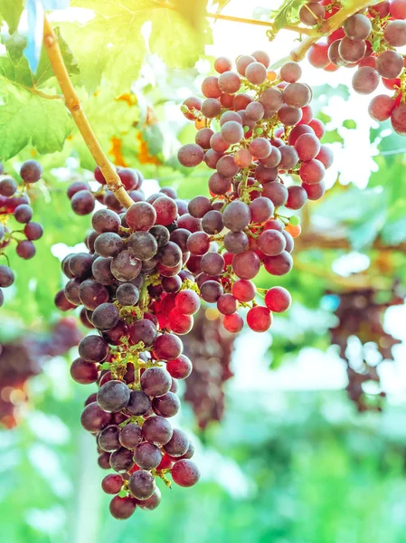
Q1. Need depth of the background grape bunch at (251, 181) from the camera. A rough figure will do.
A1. About 56cm

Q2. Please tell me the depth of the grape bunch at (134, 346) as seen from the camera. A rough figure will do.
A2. About 54cm

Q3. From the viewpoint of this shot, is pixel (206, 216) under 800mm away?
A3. Yes

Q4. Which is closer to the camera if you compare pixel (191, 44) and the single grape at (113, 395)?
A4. The single grape at (113, 395)

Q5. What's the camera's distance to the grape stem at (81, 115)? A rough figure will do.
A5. About 52cm

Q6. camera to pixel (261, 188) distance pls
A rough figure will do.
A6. About 55cm

